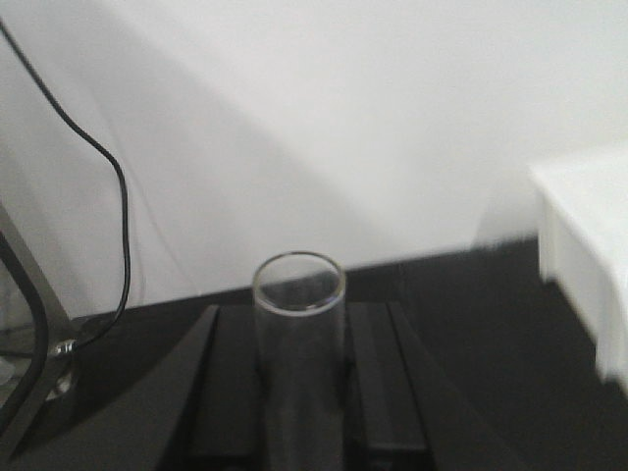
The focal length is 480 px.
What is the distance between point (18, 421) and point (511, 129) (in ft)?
2.023

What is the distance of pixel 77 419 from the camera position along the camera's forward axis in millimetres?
541

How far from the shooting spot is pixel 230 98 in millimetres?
555

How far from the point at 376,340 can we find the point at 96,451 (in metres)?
0.053

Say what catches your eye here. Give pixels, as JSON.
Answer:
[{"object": "black cable", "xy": [125, 206]}, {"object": "clear glass test tube", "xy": [299, 334]}]

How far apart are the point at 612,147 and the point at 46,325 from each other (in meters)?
0.668

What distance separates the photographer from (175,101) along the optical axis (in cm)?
56.2

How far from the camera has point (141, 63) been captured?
544mm

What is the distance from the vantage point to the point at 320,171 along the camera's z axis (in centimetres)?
58.9

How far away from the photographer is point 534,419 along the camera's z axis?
0.392m

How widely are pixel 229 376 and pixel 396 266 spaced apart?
55.9cm

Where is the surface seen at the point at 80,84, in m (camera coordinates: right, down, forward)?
(-0.253, -0.151, 0.559)

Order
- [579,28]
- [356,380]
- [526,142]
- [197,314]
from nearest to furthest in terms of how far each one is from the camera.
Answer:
1. [356,380]
2. [579,28]
3. [526,142]
4. [197,314]

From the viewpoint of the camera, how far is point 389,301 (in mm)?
571

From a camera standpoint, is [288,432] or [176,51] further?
[176,51]

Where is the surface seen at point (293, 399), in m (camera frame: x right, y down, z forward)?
(-0.002, 0.036, 0.096)

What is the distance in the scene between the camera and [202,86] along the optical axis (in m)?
0.551

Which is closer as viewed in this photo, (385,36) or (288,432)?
(288,432)
